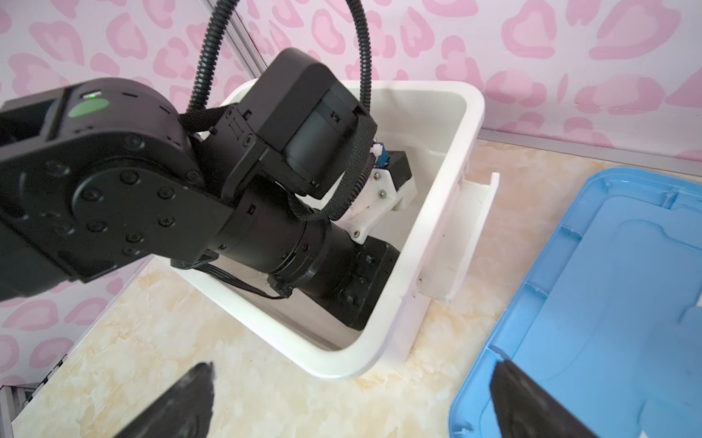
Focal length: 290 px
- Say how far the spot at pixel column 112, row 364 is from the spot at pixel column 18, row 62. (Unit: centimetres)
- 43.7 centimeters
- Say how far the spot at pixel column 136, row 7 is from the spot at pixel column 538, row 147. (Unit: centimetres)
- 67.9 centimeters
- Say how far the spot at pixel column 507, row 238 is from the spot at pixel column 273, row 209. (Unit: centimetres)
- 28.0 centimeters
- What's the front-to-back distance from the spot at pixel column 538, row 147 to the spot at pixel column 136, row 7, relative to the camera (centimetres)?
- 9.6 centimeters
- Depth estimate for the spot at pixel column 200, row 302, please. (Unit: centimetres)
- 44.7 centimeters
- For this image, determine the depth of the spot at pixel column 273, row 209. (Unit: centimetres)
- 17.6 centimeters
